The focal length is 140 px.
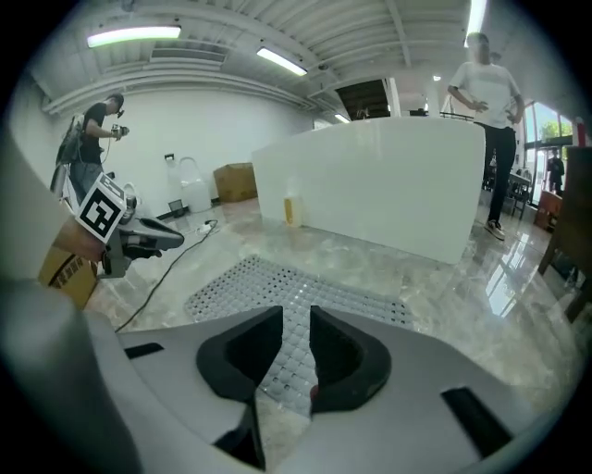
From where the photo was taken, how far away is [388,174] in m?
0.490

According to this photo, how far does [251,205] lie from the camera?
181.3 cm

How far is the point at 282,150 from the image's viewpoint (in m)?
0.804

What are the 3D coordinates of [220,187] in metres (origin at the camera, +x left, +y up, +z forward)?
(1.478, 0.978, 2.451)

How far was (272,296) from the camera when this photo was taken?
412 millimetres

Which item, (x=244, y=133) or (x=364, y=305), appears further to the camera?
(x=244, y=133)

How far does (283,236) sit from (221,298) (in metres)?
0.482

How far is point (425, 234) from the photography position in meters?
0.465

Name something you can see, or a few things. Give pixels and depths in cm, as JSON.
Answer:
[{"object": "mat", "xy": [278, 288], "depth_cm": 44.3}]

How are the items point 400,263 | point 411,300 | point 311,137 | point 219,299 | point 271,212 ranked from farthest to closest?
point 271,212
point 311,137
point 400,263
point 219,299
point 411,300

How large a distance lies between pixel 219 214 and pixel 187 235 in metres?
0.610

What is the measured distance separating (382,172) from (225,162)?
3.090 m

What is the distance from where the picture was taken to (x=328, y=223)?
79.2 centimetres

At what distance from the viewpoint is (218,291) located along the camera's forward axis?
1.457ft

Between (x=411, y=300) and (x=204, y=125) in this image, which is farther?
(x=204, y=125)

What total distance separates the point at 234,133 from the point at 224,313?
3492 millimetres

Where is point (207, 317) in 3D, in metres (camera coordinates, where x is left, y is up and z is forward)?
(0.266, -0.238, 0.346)

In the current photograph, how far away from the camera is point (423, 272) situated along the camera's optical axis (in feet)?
1.355
